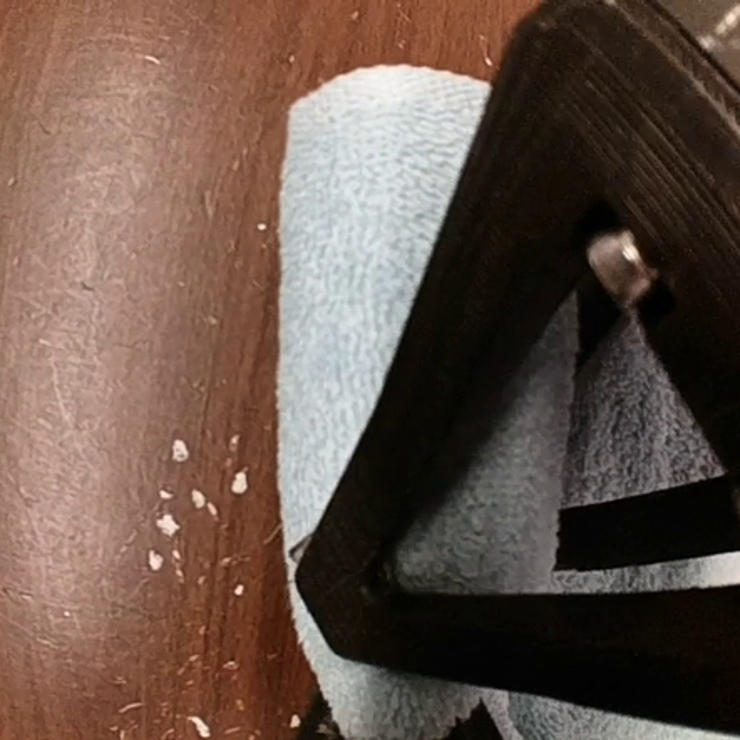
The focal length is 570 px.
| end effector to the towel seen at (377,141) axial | 1.4 centimetres. |
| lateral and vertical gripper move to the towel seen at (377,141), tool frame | 0.3 centimetres left, then 9.0 centimetres up. |
